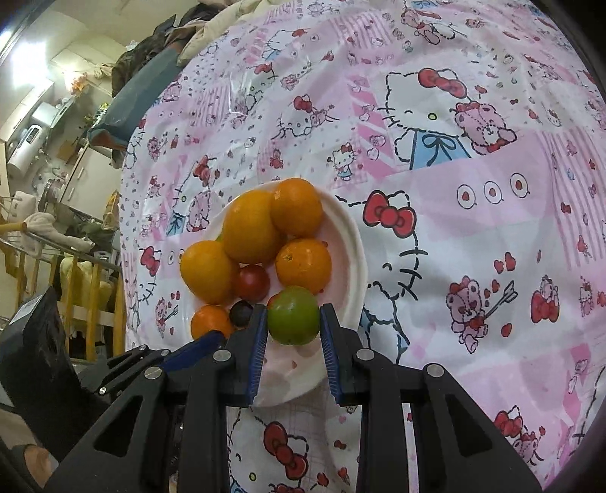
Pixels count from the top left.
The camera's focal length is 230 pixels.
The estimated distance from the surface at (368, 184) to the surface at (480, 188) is 0.089m.
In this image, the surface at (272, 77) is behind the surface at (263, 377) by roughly 0.120m.
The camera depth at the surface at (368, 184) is 0.174m.
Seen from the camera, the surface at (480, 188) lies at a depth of 0.118m.
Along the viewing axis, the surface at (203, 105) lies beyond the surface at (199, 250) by 0.173m.
